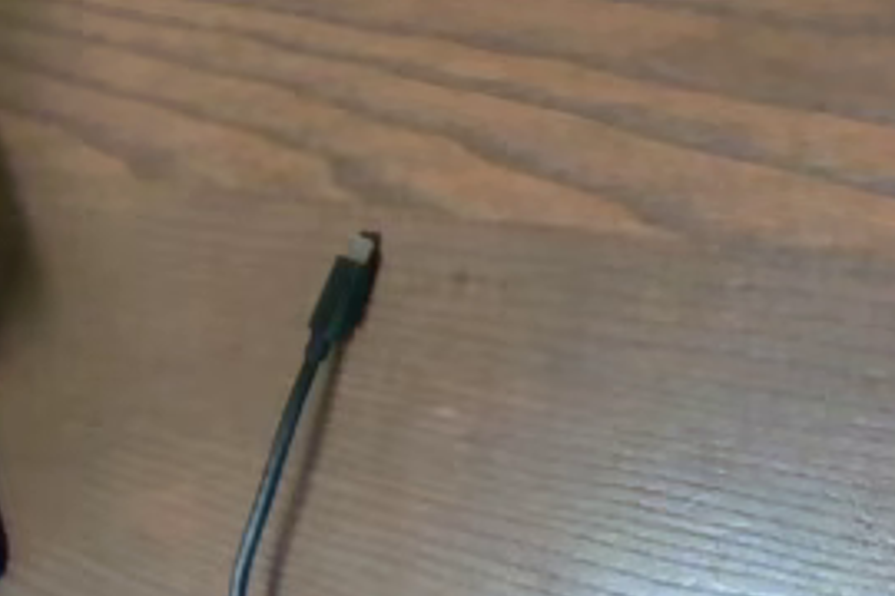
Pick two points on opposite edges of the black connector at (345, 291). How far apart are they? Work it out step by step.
Actual size ≈ 3.6 cm
Edges: (324, 357), (365, 234)
Size in pixels = √((365 − 324)² + (357 − 234)²) = 130 px
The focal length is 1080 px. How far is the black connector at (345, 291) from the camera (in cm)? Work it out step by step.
Depth = focal length × actual size ÷ size in pixels = 1080 × 3.6 ÷ 130 = 29.9 cm
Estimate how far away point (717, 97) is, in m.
0.26
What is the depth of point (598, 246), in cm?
26.9
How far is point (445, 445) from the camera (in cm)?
28.8
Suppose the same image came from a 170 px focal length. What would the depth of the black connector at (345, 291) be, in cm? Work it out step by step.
Depth = focal length × actual size ÷ size in pixels = 170 × 3.6 ÷ 130 = 4.7 cm
